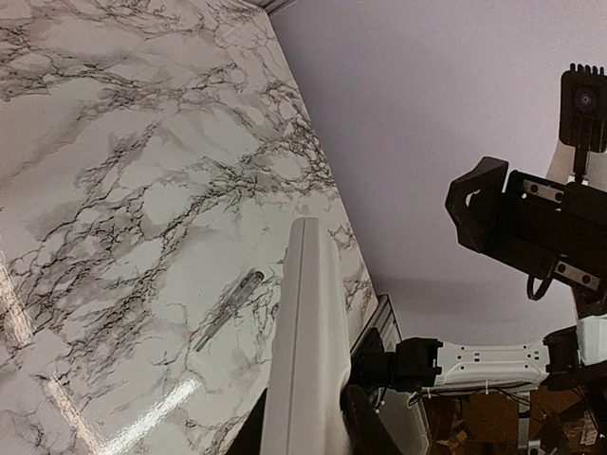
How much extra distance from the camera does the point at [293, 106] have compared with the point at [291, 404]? Roughly 51.3 centimetres.
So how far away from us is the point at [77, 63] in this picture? Roughly 24.0 centimetres.
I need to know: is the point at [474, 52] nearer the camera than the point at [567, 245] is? No.
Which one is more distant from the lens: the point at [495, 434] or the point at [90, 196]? The point at [495, 434].
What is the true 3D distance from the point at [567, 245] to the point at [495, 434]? Roughly 267.5 centimetres.
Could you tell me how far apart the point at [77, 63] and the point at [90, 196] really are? Roughly 14.9 centimetres.
